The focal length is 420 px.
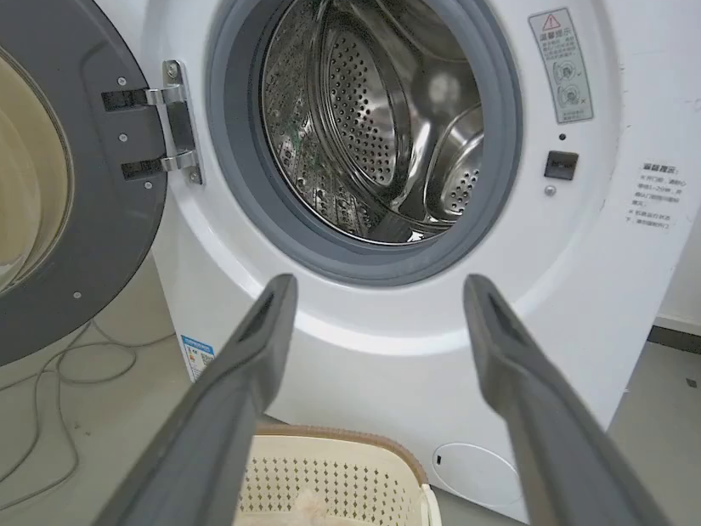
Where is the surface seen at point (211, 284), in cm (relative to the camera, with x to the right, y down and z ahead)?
(-18.8, 2.8, 58.1)

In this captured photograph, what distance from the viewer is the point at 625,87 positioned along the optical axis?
26.9cm

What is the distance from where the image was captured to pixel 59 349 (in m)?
0.892

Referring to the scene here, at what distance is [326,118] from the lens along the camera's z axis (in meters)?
0.810

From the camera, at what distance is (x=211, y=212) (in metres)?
0.545

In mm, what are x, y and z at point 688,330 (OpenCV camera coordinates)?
(672, 135, 786)

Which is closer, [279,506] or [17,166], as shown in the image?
[17,166]

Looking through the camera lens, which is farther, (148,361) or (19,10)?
(148,361)

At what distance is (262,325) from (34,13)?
44.5 cm

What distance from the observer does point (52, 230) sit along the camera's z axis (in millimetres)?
438

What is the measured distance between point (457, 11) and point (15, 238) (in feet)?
1.431

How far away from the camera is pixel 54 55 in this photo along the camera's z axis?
1.285 feet

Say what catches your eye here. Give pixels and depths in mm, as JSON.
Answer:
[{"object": "steel drum", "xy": [381, 114], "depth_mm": 767}, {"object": "door", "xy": [111, 240], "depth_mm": 487}]

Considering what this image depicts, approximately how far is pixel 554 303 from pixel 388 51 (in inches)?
21.40

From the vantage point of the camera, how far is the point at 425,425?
0.511 m

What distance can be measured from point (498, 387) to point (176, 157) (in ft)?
1.623

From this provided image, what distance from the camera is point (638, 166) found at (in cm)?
28.5

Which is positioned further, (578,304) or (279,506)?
(279,506)
